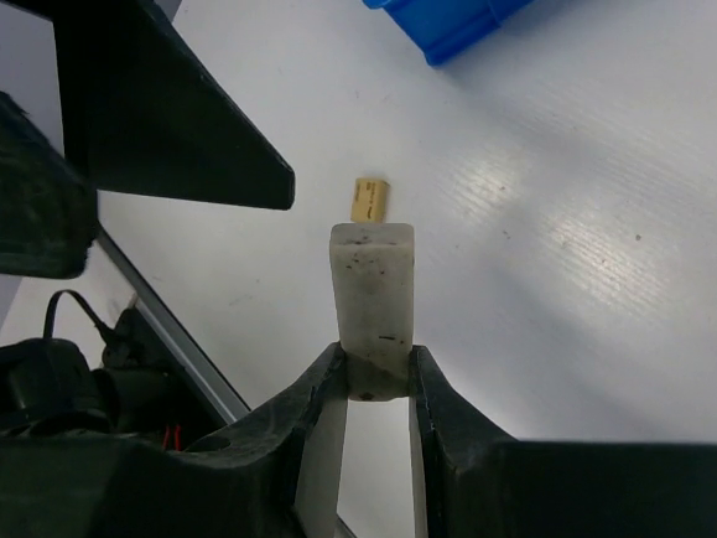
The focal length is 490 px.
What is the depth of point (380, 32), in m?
0.373
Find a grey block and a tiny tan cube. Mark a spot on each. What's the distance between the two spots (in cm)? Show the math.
Grey block: at (372, 291), depth ~ 12.5 cm
Tiny tan cube: at (370, 200), depth ~ 35.6 cm
Offset across the image ~ 6.9 cm
Depth offset = 35.6 - 12.5 = 23.1 cm
Straight-line distance = sqrt(offset across the image**2 + depth offset**2) = sqrt(6.9**2 + 23.1**2) = 24.1 cm
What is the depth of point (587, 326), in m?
0.287
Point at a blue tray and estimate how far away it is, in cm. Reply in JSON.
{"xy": [455, 25], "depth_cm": 30.6}
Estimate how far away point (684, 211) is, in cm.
26.7
